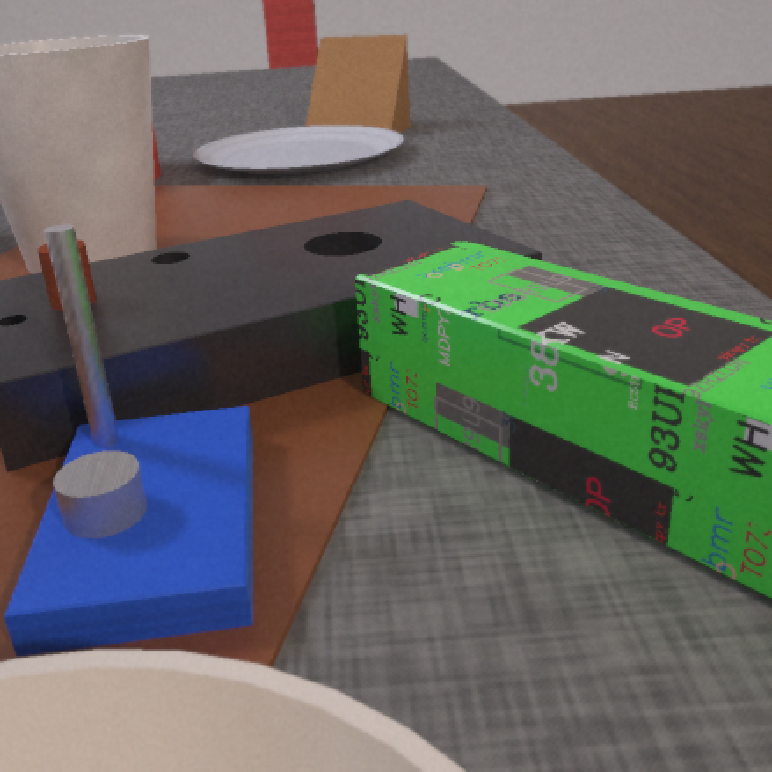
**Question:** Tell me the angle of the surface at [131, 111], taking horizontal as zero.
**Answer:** 82°

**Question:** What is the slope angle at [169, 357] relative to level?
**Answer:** 90°

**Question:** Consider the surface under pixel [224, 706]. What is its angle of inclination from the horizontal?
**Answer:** 79°

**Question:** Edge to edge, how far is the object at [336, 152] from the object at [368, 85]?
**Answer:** 1.1 cm

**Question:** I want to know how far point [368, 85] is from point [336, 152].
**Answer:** 9.5 cm

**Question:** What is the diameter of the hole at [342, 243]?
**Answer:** 2.9 cm

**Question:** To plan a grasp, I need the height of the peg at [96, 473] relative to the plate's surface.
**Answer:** 1.1 cm

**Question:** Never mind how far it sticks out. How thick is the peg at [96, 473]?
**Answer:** 1.8 cm

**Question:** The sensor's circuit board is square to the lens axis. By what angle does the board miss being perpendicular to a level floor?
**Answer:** 27°

